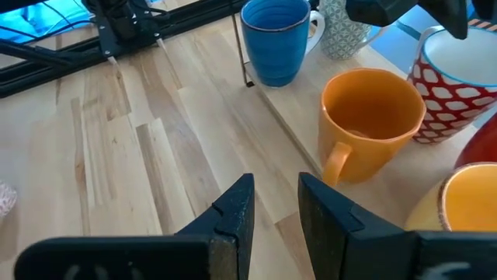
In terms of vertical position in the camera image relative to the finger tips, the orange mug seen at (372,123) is further up.
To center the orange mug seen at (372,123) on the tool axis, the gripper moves 12 cm to the right and 3 cm down.
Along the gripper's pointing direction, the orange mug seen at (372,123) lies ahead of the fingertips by 18 cm.
